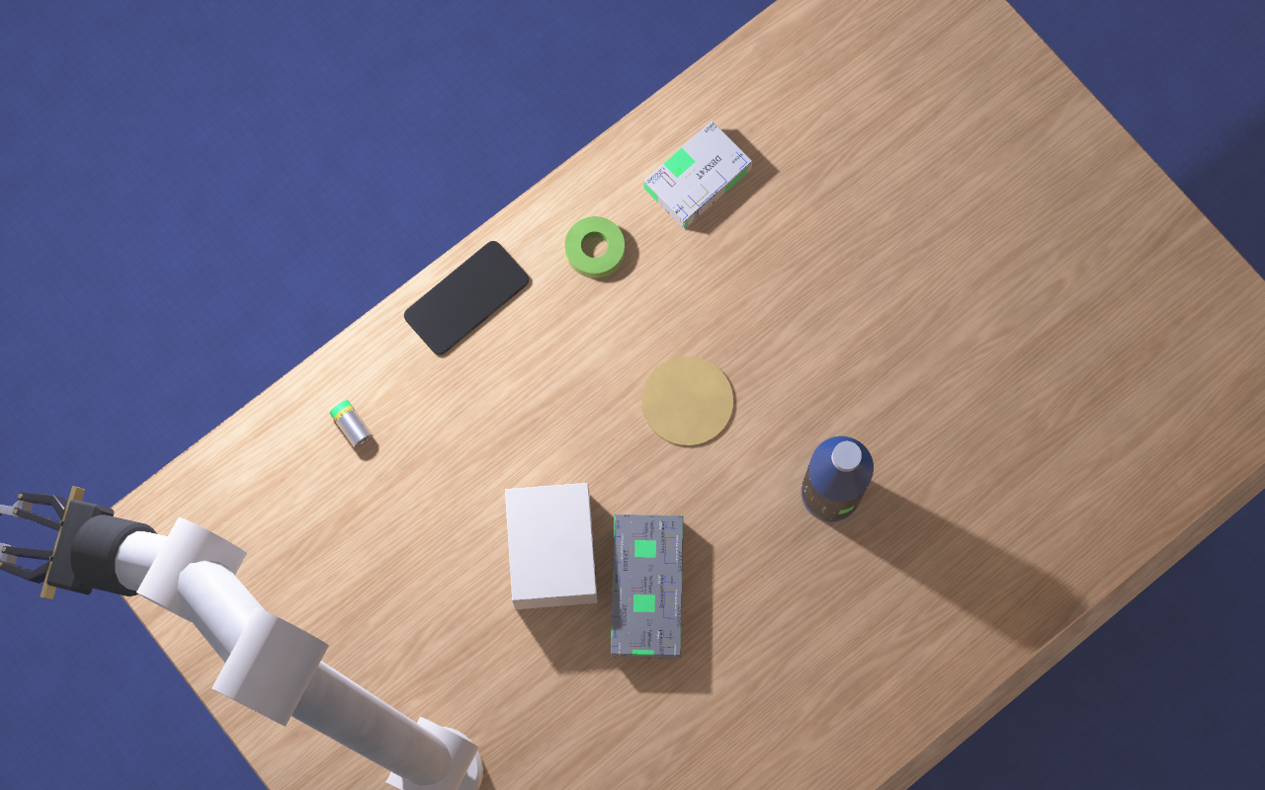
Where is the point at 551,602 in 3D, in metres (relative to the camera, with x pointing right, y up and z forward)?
(-0.089, -0.230, 2.386)

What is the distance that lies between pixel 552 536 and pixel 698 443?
21.0 centimetres

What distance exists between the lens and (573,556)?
2361 mm

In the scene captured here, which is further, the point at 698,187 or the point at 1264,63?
the point at 1264,63

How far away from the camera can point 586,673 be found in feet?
7.864

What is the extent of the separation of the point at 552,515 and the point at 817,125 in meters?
0.573

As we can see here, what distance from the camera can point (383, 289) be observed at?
3.345 m

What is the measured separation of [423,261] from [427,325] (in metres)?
0.884

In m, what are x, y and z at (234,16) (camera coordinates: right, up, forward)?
(-0.636, 0.606, 3.455)

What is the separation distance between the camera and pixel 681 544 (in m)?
2.396

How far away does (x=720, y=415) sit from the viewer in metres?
2.463

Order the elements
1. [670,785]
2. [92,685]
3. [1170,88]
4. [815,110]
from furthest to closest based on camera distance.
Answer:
[1170,88], [92,685], [815,110], [670,785]

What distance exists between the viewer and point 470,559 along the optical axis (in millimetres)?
2428

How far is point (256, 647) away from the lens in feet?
5.863

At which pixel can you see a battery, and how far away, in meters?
(351, 424), 2.440 meters

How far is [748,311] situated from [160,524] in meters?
0.712

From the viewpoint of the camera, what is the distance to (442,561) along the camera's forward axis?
2428mm

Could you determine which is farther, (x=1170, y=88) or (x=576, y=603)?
(x=1170, y=88)
